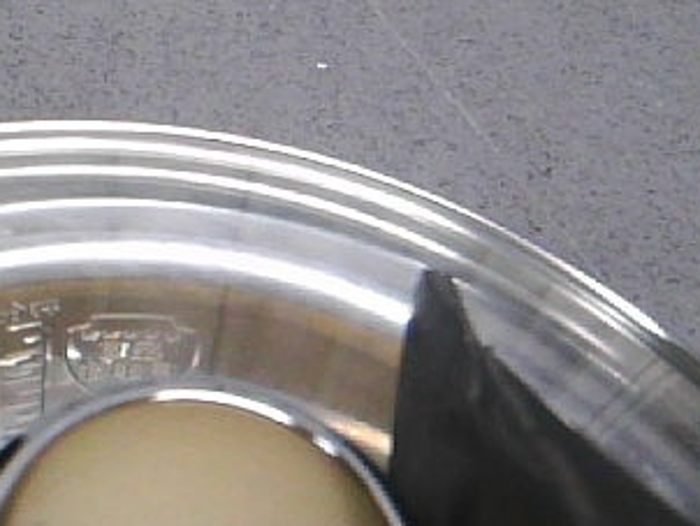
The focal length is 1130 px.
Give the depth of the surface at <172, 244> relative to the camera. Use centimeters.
Approx. 20.1 cm
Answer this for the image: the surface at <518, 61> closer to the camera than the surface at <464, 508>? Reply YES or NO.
NO
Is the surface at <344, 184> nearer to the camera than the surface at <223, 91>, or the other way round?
The surface at <344, 184>
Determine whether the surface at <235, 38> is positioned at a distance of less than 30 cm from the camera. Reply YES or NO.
NO
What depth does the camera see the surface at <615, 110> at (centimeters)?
Approx. 49.9 cm
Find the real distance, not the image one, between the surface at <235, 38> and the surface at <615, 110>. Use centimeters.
Approx. 16.5 cm
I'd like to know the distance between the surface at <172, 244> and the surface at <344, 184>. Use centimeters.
Approx. 3.2 cm
